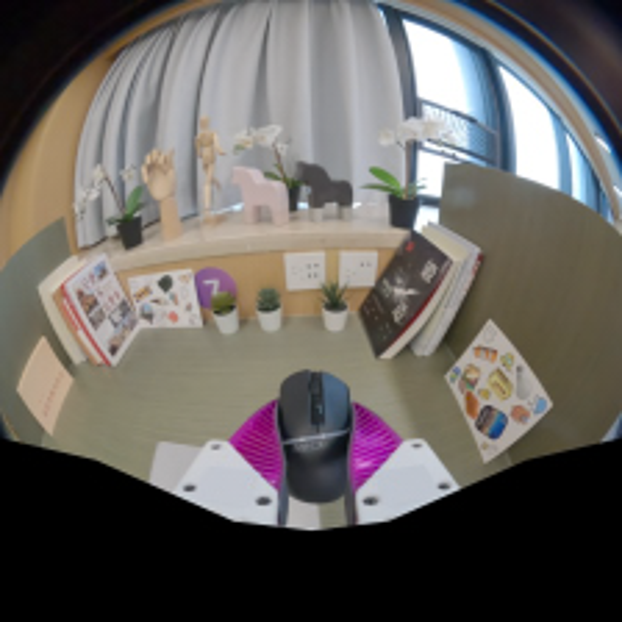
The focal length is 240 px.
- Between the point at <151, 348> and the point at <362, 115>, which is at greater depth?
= point at <362, 115>
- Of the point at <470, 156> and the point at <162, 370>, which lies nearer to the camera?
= point at <162, 370>
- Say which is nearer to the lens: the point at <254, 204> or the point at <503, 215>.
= point at <503, 215>
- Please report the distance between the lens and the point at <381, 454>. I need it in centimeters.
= 9.0
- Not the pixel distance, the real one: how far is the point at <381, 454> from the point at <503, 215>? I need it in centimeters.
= 39.6
